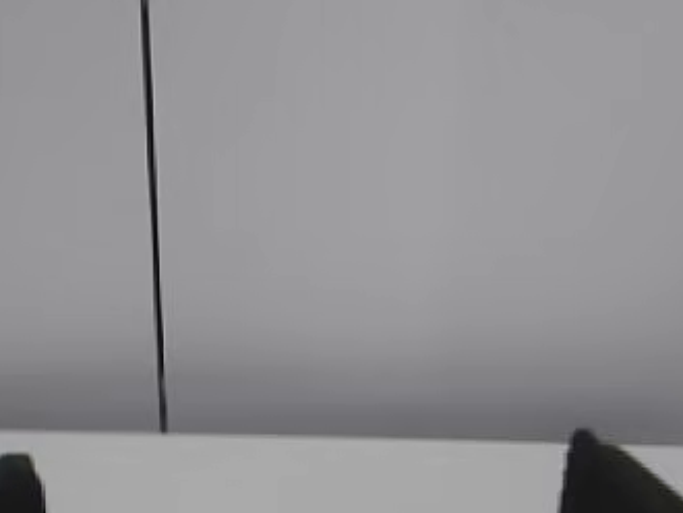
Range to the surface at [210, 92]?
58.8 centimetres
How far does the camera sit from the surface at [392, 396]?
68.8 centimetres
Distance of the surface at [336, 85] from camera < 100 centimetres? Answer yes or no.
yes
